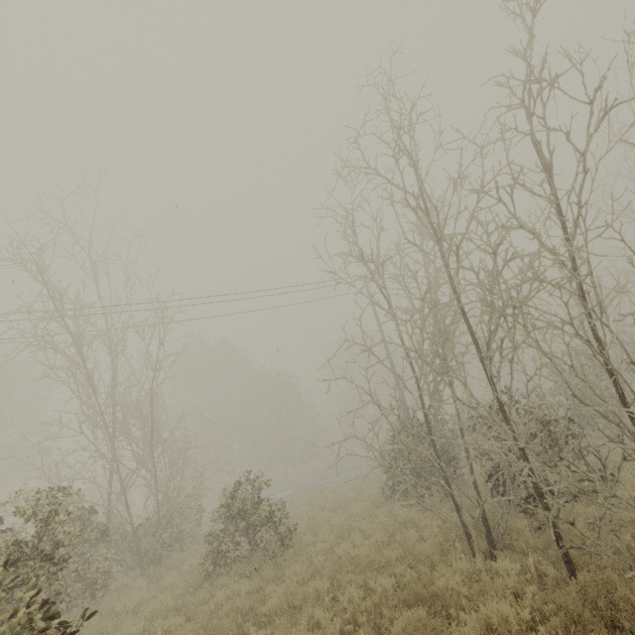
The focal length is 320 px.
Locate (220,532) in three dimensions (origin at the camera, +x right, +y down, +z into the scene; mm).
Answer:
(-3121, 6929, 10242)

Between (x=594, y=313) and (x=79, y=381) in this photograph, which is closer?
(x=594, y=313)

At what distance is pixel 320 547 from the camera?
956 centimetres

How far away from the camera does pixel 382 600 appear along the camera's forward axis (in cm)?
594

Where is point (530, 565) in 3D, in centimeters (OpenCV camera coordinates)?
(421, 489, 627)

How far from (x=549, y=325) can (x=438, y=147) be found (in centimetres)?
563

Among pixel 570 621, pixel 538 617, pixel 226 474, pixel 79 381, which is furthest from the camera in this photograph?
pixel 226 474

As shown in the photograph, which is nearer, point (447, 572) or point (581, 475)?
point (447, 572)

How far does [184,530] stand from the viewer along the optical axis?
14000 millimetres

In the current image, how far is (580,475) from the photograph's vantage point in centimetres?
941

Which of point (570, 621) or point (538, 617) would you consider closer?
point (570, 621)

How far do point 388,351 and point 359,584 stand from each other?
13908 mm

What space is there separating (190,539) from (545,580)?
14644 mm

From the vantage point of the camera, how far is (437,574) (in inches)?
241

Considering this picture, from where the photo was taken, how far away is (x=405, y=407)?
1842cm

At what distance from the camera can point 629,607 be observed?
417 cm

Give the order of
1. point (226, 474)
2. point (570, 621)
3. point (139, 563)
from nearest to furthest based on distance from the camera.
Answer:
1. point (570, 621)
2. point (139, 563)
3. point (226, 474)

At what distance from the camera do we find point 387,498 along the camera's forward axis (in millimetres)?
12930

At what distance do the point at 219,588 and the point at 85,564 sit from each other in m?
3.92
